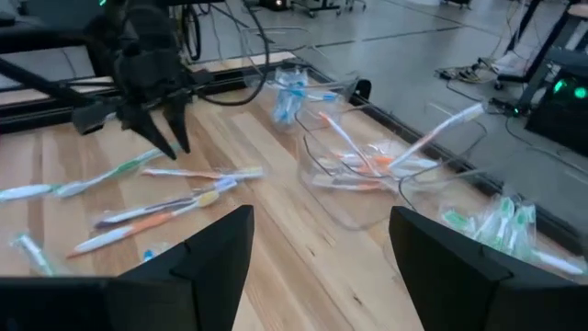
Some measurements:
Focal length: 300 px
Question: Give the depth of the spot at (550,67) relative to the camera.
Answer: approx. 249.9 centimeters

Question: i need the depth for the spot at (396,226)
Answer: approx. 10.0 centimeters

Question: Tell me the distance between the camera and the spot at (225,259).
Answer: approx. 7.6 centimeters

Question: Camera distance of the spot at (282,217)?
Answer: approx. 40.9 centimeters

